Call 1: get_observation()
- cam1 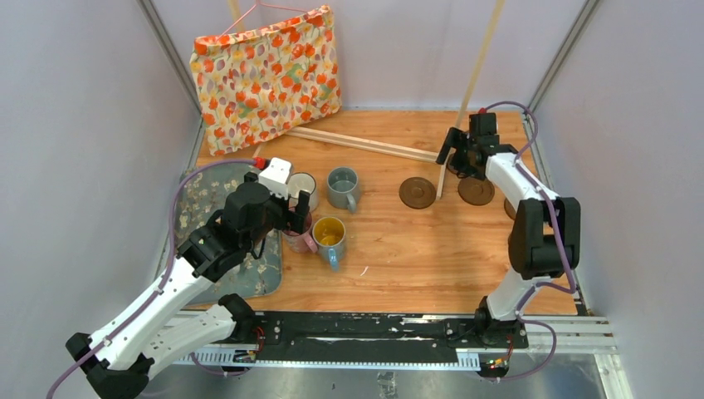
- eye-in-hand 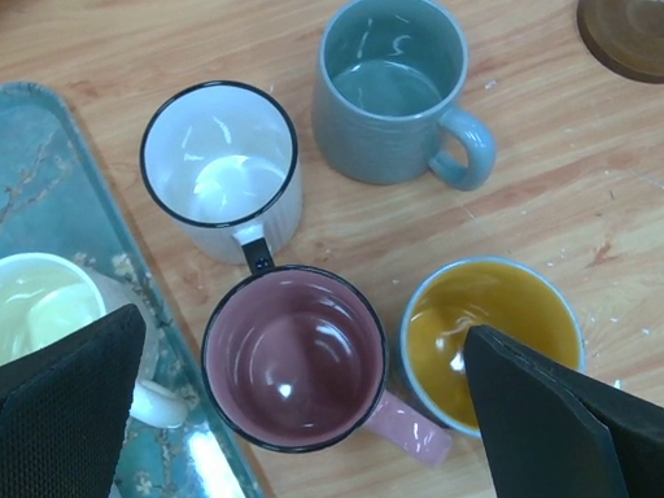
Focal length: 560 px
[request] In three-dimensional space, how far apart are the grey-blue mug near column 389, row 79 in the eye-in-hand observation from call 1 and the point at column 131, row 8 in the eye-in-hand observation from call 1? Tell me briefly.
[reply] About 21.8 centimeters apart.
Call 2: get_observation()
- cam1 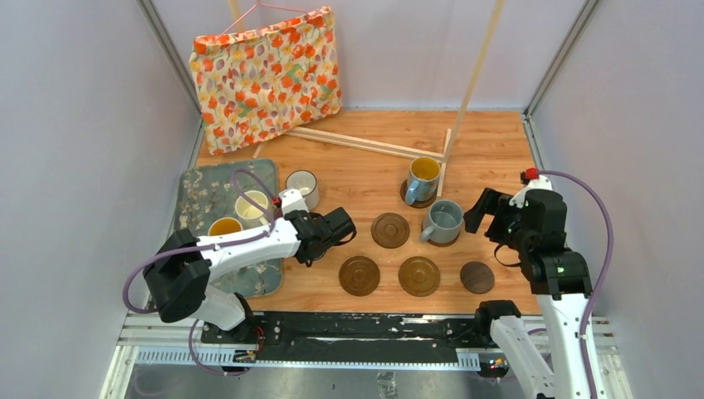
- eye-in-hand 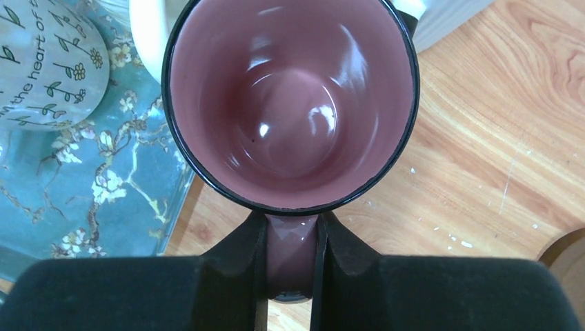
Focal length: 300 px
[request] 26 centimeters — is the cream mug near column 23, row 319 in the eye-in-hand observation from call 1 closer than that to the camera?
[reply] no
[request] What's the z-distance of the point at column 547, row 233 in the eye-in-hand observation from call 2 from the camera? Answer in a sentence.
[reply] The point at column 547, row 233 in the eye-in-hand observation from call 2 sits about 22.4 centimeters away.
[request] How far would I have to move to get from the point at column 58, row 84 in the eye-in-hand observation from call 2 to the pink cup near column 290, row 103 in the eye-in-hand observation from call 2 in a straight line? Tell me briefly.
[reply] Somewhere around 13.0 centimeters.
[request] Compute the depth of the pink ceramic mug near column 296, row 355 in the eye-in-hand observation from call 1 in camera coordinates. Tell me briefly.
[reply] Around 36.2 centimeters.
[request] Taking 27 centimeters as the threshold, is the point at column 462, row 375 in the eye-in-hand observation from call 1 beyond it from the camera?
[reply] yes
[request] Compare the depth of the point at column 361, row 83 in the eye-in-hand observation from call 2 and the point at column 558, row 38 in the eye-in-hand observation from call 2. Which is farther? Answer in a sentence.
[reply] That's the point at column 558, row 38 in the eye-in-hand observation from call 2.
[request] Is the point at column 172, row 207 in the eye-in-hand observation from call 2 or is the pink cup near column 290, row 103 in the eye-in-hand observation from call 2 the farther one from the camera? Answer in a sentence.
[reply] The point at column 172, row 207 in the eye-in-hand observation from call 2 is deeper.
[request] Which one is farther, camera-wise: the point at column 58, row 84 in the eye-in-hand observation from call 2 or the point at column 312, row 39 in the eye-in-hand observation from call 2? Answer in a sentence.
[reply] My answer is the point at column 58, row 84 in the eye-in-hand observation from call 2.
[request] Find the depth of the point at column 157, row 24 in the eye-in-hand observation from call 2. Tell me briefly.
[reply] Approximately 13.3 centimeters.
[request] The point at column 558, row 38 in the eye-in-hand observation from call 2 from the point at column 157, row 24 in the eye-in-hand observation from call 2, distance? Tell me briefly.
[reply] Looks like 27.1 centimeters.
